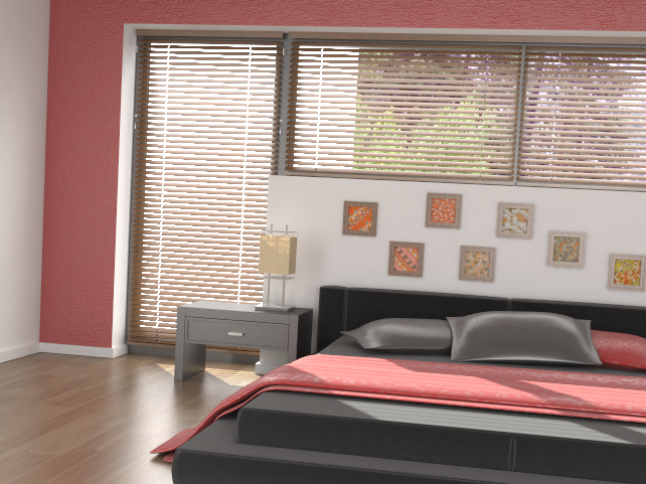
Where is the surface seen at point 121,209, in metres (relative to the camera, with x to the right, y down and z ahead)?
(-1.29, -0.20, 5.72)

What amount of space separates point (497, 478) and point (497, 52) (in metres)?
3.24

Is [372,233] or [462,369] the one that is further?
[372,233]

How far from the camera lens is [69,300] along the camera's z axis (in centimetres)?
573

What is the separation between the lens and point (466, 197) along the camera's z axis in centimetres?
514

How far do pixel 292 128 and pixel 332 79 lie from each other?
39cm

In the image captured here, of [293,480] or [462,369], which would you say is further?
[462,369]

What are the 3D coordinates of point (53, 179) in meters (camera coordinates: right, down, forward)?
(-1.72, -0.40, 5.73)

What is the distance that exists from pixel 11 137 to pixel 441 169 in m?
2.57

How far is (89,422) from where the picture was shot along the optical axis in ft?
13.0

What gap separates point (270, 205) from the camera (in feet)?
17.6

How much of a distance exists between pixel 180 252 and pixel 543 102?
2.44 meters

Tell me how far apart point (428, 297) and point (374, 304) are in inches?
12.0

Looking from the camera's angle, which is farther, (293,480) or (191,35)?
(191,35)

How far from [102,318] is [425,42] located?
2655mm

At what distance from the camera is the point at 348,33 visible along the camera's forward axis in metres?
5.50

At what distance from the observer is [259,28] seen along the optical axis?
18.2ft

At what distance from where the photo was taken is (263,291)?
212 inches

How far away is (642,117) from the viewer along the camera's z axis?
521 cm

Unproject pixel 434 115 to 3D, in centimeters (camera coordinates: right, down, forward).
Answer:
(68, -77, 545)

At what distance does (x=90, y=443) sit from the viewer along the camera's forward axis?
3620 mm

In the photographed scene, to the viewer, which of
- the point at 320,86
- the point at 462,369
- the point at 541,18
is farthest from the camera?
the point at 320,86

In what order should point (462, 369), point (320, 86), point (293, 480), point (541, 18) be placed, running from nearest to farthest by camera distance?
1. point (293, 480)
2. point (462, 369)
3. point (541, 18)
4. point (320, 86)
